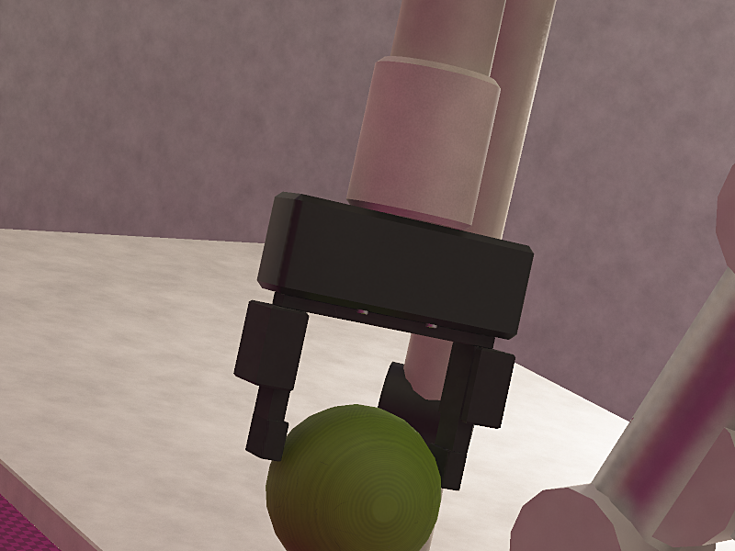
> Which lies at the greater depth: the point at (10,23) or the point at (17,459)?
The point at (10,23).
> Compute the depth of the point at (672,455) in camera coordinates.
1.12 m.
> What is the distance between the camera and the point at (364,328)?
2.24 m.
